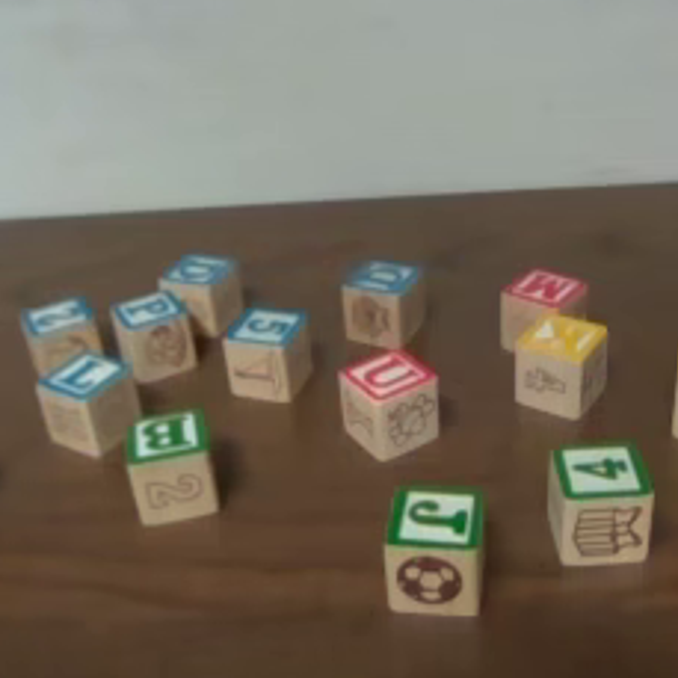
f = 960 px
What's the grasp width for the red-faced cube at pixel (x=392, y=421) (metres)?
0.039 m
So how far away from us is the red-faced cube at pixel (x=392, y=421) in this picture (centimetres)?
38.8 cm
